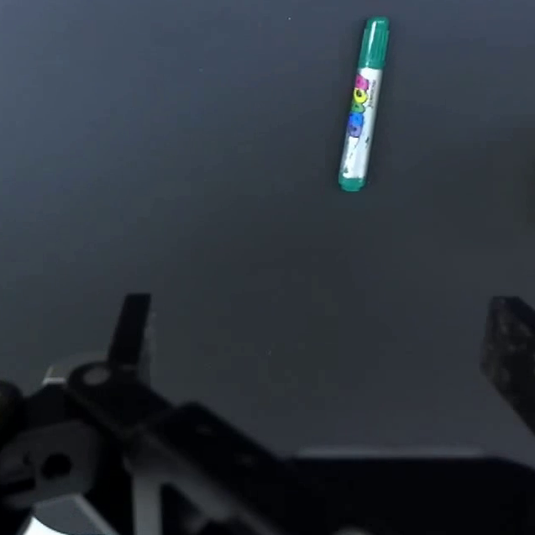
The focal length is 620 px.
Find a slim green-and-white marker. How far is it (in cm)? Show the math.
Position in the image: (364, 104)
Edges: (350, 192), (377, 17)
Span in pixels = √((377 - 350)² + (192 - 17)²) = 177 px
Actual span ≈ 11.9 cm
Depth = focal length · actual span / span in pixels = 620 · 11.9 / 177 = 41.7 cm
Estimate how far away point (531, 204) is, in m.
0.45
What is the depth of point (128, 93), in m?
0.46
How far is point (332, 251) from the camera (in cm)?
48.3
